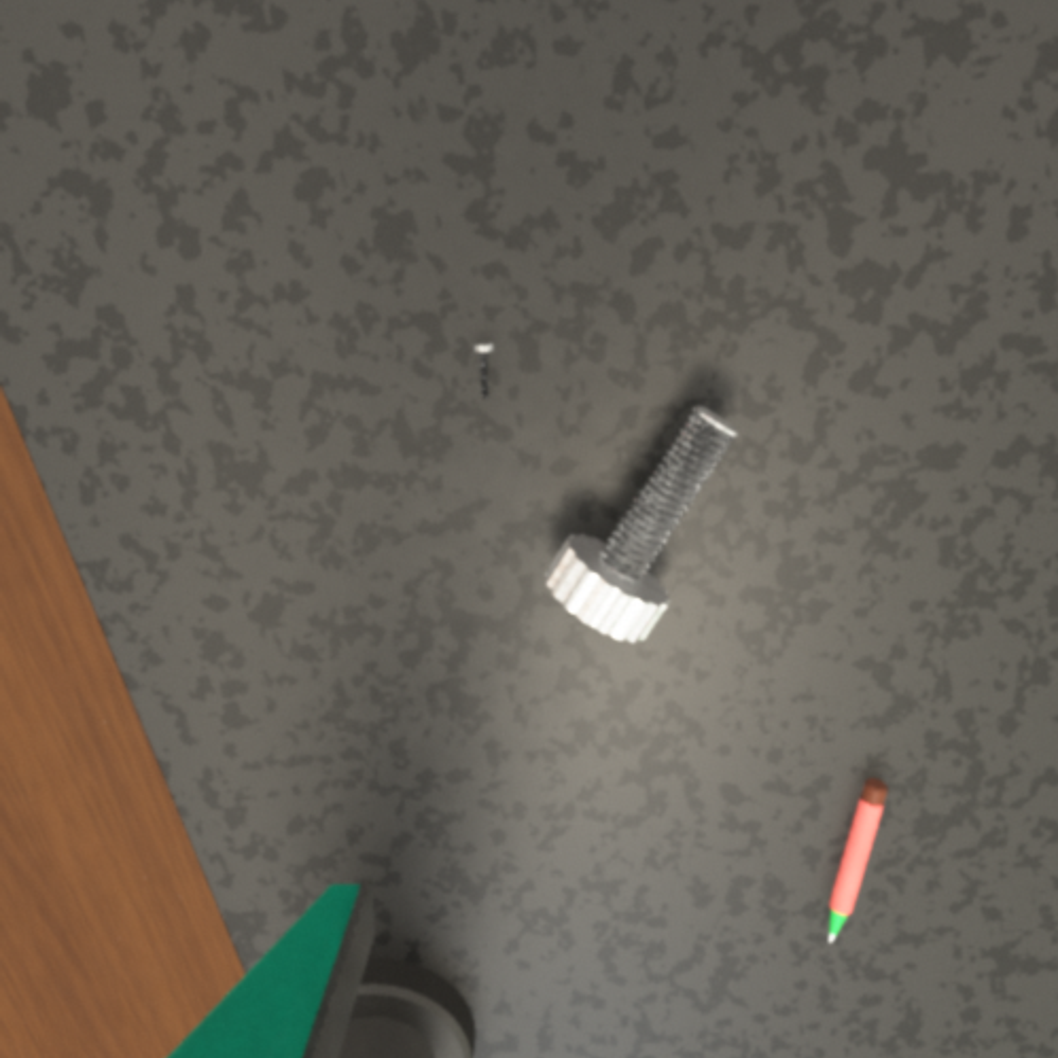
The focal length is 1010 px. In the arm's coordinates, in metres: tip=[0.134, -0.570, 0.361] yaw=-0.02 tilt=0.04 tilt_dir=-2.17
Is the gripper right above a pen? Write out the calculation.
Pen: pixel (857, 851)
Spot straight below the gripper: (660, 390)
Offset right in the picture ≈ 0.095 m
Offset up in the picture ≈ -0.208 m
Picture right, in the arm's axes = (cos(yaw), sin(yaw)) = (cos(-0.02), sin(-0.02)) = (1.000, -0.020)
Picture up, in the arm's axes = (-sin(yaw), cos(yaw)) = (0.020, 1.000)
Move = offset right · picture right + offset up · picture up = 0.095 · (1.000, -0.020) + (-0.208) · (0.020, 1.000) = (0.091, -0.210) m
Target = tip + move = (0.134, -0.570) + (0.091, -0.210) = (0.225, -0.780) m
Distance to move = √(0.091² + (-0.210)²) = 0.229 m
Lined up (within 0.02 m)? 0.229 ≥ 0.02, so no
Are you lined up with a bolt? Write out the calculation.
Bolt: pixel (618, 571)
Spot straight below the gripper: (660, 390)
Offset right in the picture ≈ -0.016 m
Offset up in the picture ≈ -0.065 m
Picture right, in the arm's axes = (cos(yaw), sin(yaw)) = (cos(-0.02), sin(-0.02)) = (1.000, -0.020)
Picture up, in the arm's axes = (-sin(yaw), cos(yaw)) = (0.020, 1.000)
Move = offset right · picture right + offset up · picture up = -0.016 · (1.000, -0.020) + (-0.065) · (0.020, 1.000) = (-0.017, -0.065) m
Target = tip + move = (0.134, -0.570) + (-0.017, -0.065) = (0.117, -0.635) m
Distance to move = √((-0.017)² + (-0.065)²) = 0.067 m
Lined up (within 0.02 m)? 0.067 ≥ 0.02, so no
